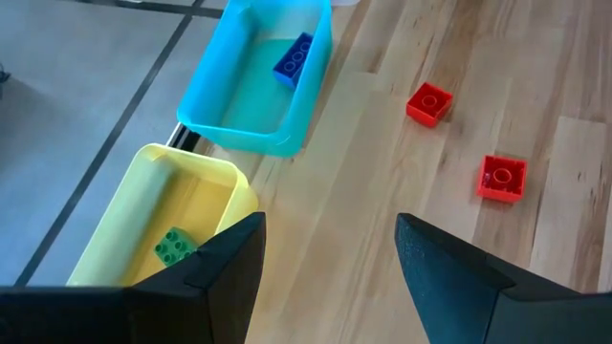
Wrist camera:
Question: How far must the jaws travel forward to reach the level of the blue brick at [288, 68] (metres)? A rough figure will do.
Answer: approx. 0.28m

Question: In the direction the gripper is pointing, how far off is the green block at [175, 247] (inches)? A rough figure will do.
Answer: approx. 7in

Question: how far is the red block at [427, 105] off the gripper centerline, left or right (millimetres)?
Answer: right 105mm

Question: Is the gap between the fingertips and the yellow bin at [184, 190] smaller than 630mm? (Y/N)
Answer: Y

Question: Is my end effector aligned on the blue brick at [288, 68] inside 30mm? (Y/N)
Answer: N

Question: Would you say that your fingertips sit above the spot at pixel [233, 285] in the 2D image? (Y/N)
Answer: Y

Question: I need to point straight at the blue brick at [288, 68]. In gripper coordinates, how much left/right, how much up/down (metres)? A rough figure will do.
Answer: left 0.03m; up 0.05m

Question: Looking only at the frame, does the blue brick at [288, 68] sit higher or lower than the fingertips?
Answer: higher

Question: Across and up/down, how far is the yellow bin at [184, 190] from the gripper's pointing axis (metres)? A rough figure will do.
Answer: left 0.15m; down 0.08m

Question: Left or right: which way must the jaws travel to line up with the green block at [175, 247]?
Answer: left

